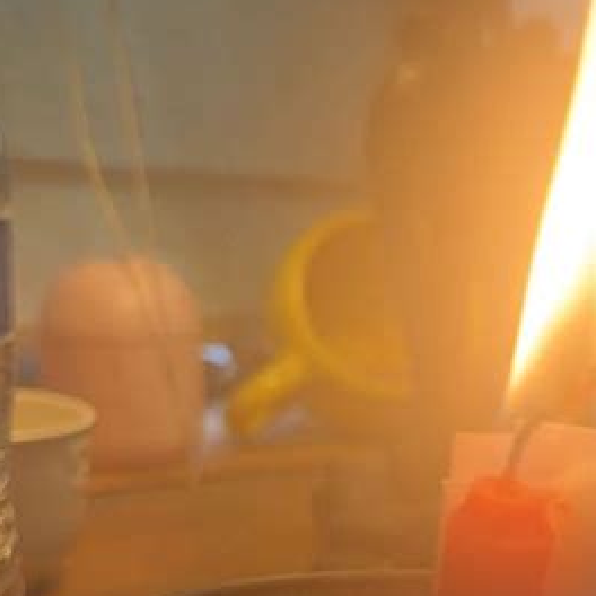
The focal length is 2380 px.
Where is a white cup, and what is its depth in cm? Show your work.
Pixel: (48, 477)
Opposite edges: (41, 590), (53, 393)
Span in pixels = √((53 − 41)² + (590 − 393)²) = 197 px
True span ≈ 4.7 cm
Distance = focal length × true span ÷ span in pixels = 2380 × 4.7 ÷ 197 = 56.8 cm
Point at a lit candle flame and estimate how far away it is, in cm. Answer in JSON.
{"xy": [590, 231], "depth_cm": 31.4}
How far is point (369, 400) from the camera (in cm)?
84.7
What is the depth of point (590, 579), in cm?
26.9
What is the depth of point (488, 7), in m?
0.67
